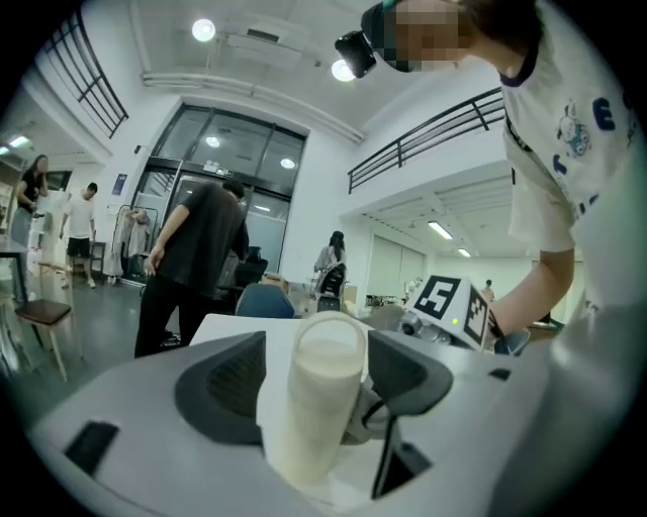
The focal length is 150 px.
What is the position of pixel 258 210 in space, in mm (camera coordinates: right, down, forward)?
(-1405, -1046, 3160)

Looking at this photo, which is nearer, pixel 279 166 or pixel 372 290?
pixel 279 166

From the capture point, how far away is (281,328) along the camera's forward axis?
0.536 m

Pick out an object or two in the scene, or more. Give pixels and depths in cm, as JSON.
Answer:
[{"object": "container", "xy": [327, 384], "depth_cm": 9.6}]

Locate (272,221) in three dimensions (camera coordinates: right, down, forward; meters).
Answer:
(-1.109, -0.812, 3.300)

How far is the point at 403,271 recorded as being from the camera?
4.913 meters

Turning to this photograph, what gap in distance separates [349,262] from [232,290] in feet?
10.155

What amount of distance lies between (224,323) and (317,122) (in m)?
4.839

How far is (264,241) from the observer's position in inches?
126.70

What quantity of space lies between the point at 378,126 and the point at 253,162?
336.3 centimetres

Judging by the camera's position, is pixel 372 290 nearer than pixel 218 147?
No

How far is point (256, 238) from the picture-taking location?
3.145m

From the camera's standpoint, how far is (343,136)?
12.174 ft

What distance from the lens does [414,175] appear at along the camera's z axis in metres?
1.964

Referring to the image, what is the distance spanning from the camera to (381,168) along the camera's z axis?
293.3 cm

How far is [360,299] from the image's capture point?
3999mm

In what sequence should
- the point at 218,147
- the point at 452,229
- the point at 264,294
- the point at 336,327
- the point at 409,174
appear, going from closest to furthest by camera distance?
1. the point at 336,327
2. the point at 264,294
3. the point at 409,174
4. the point at 218,147
5. the point at 452,229

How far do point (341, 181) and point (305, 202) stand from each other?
1228 millimetres
